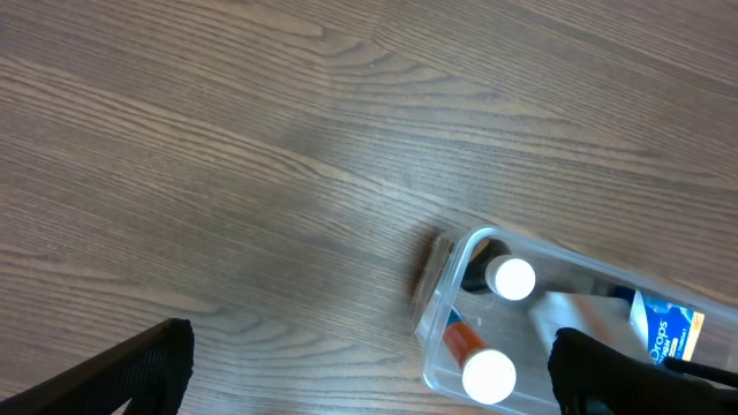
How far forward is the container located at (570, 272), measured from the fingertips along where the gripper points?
25.0 cm in the pointing direction.
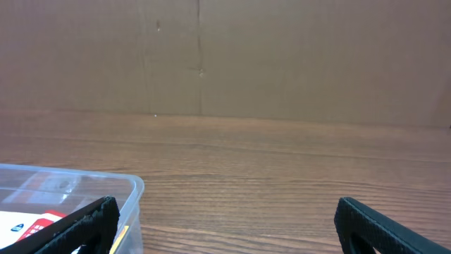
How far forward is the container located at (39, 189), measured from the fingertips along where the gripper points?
14.1 cm in the pointing direction.
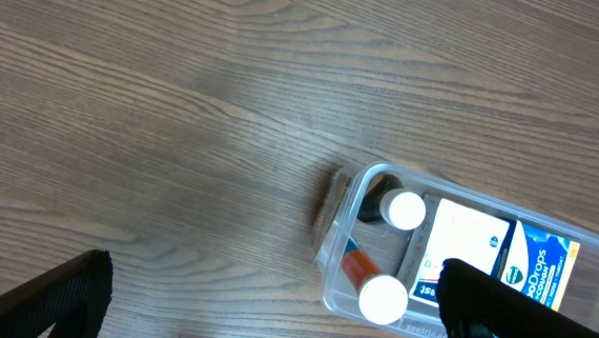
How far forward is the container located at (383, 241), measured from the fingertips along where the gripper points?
22.6 cm in the pointing direction.
